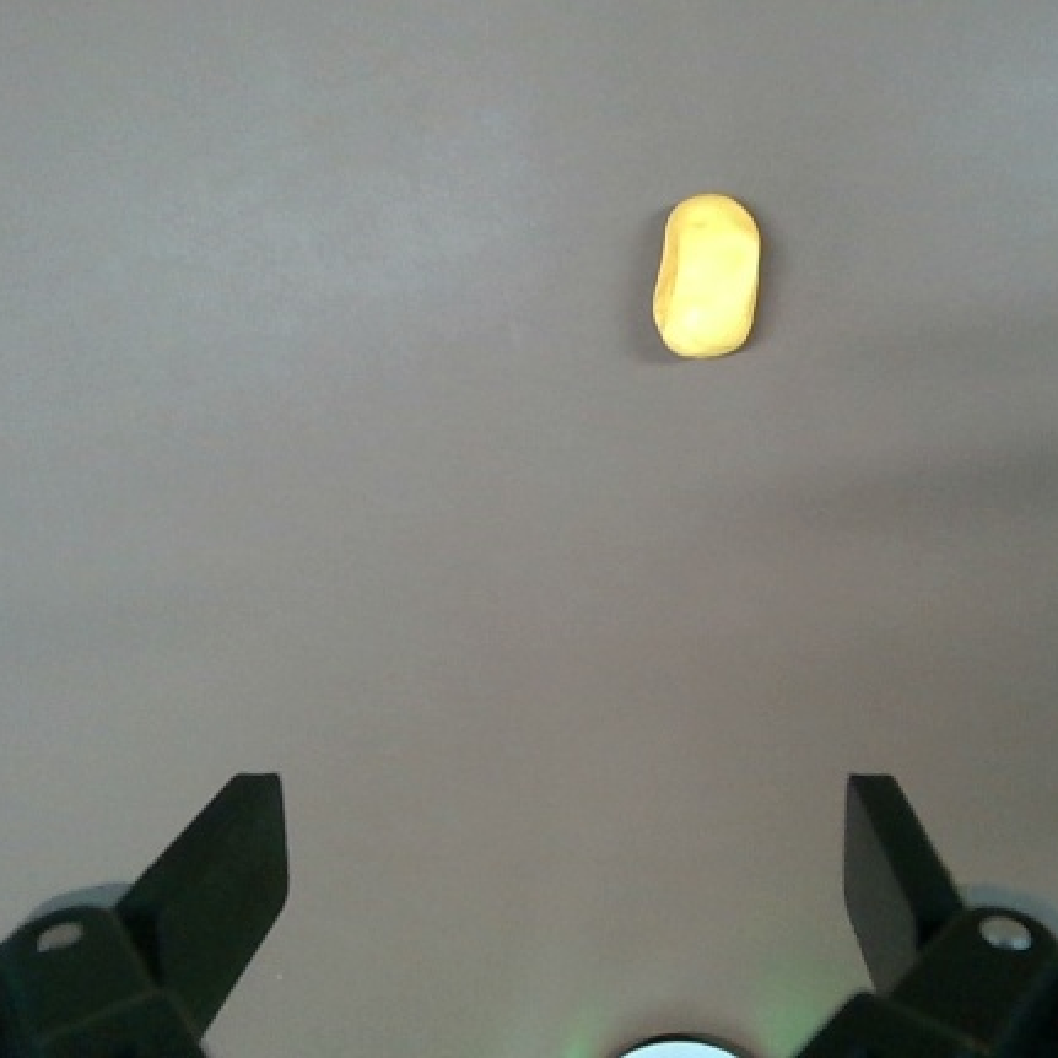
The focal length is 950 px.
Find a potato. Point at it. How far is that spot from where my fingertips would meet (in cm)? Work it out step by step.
Where the fingertips would meet: at (566, 839), depth ≈ 16.4 cm
Potato: at (705, 276), depth ≈ 53.2 cm
Forward = object depth − fingertip depth = 53.2 − 16.4 = 36.8 cm
Right of the fingertips ≈ 5.5 cm
Down from the fingertips ≈ -17.6 cm
Straight-line distance = √(forward² + right² + down²) = √(36.8² + 5.5² + (-17.6)²) = 41.2 cm
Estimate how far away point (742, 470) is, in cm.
59.5
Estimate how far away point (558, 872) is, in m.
0.65
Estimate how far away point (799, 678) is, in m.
0.62
